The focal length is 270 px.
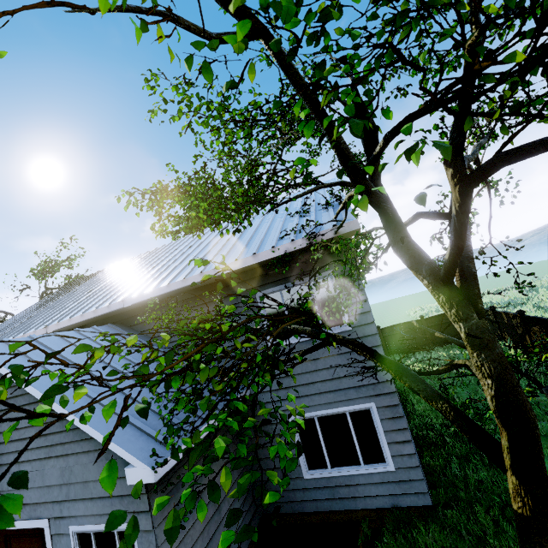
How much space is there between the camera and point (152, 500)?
405 cm

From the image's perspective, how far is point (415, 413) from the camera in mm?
9625

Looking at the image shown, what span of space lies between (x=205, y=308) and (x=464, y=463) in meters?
7.44

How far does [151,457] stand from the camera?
365 cm

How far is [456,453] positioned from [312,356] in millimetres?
4733

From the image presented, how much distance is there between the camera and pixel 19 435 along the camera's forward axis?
4.91 meters

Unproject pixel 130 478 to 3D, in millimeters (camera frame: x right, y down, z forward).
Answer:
(-1978, 2817, 3779)

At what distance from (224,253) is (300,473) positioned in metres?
5.52

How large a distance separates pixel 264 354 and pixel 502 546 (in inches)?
245

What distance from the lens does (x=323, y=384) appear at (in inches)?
246

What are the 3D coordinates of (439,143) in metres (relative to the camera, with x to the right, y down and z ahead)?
(0.52, -0.41, 0.86)

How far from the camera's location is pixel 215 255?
7539mm

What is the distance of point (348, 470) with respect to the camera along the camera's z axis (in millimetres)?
6012

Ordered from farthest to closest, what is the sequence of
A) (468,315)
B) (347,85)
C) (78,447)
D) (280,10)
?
(78,447), (468,315), (347,85), (280,10)

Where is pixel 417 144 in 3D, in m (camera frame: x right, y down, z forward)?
(0.49, -0.44, 0.93)

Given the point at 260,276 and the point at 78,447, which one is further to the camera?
the point at 260,276

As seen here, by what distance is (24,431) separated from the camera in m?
4.88

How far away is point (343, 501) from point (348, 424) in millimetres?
1646

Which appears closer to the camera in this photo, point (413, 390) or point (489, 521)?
point (413, 390)

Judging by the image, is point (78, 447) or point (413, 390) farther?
point (78, 447)

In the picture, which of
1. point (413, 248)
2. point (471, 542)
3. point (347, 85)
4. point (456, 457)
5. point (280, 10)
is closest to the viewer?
point (280, 10)

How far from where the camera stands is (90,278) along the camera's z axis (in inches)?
543

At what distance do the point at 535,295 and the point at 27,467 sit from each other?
32588 mm
